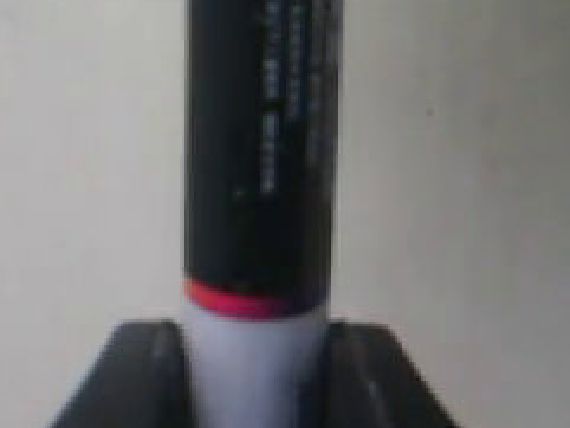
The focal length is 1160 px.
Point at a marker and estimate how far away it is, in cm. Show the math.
Pixel: (270, 13)
Edges: (187, 152), (333, 154)
Size in the image = sqrt((333 - 187)^2 + (154 - 152)^2) = 146 px
Real size ≈ 1.3 cm
Depth = focal length * real size / size in the image = 1160 * 1.3 / 146 = 10.3 cm
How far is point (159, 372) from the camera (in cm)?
10.2
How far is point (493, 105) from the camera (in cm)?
15.7
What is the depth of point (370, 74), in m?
0.17
